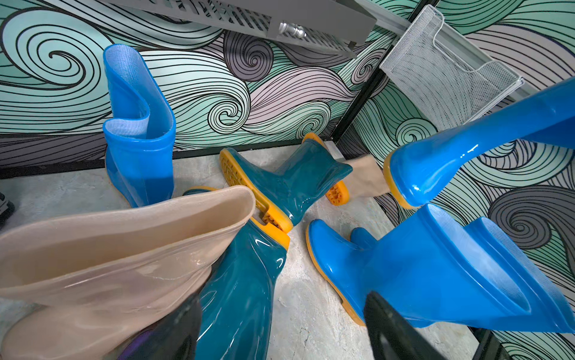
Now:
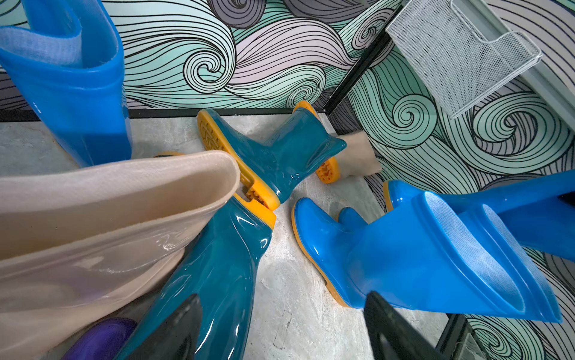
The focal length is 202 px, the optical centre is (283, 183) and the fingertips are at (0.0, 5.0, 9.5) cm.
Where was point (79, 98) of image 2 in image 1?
[145, 156]
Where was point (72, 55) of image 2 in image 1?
[143, 128]
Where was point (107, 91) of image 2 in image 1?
[164, 151]
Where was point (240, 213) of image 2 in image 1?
[257, 235]
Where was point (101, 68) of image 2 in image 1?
[163, 137]
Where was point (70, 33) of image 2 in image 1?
[143, 115]
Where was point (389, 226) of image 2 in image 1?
[398, 238]
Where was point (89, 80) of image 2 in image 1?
[154, 145]
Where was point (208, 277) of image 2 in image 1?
[231, 293]
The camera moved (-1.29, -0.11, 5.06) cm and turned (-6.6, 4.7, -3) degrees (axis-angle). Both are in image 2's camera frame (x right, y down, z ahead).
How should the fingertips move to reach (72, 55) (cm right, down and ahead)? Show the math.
In image 1: (143, 128)
Lens distortion: small
Corrected for the turn = (143, 128) rotated by (6.6, -4.7, 3) degrees = (114, 89)
Parallax in x = 114 - 72 = 42 px
Pixels from centre = 114 - 283 = -169 px
Depth = (focal length * move right - pixels from centre * move ahead) / parallax = (202 * (-1.29) - (-169) * 5.06) / 42 = (-260.58 - (-855.14)) / 42 = 594.56 / 42 = 14.2 cm
Right of the camera ~ -14.9 cm
Down from the camera ~ -8.5 cm
Offset = (right, down, depth) - fingertips = (-14.9, -8.5, 14.2) - (0.0, 5.0, 9.5) = (-14.9, -13.5, 4.7) cm
Between the fingers? no
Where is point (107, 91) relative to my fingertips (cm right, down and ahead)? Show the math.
In image 1: (164, 151)
Lens distortion: small
Corrected for the turn = (164, 151) rotated by (6.6, -4.7, 3) degrees = (139, 117)
Parallax in x = 139 - 107 = 32 px
Pixels from centre = 139 - 283 = -144 px
Depth = (focal length * move right - pixels from centre * move ahead) / parallax = (202 * (-1.29) - (-144) * 5.06) / 32 = (-260.58 - (-728.64)) / 32 = 468.06 / 32 = 14.6 cm
Right of the camera ~ -12.8 cm
Down from the camera ~ -6.2 cm
Offset = (right, down, depth) - fingertips = (-12.8, -6.2, 14.6) - (0.0, 5.0, 9.5) = (-12.8, -11.2, 5.1) cm
Between the fingers? no
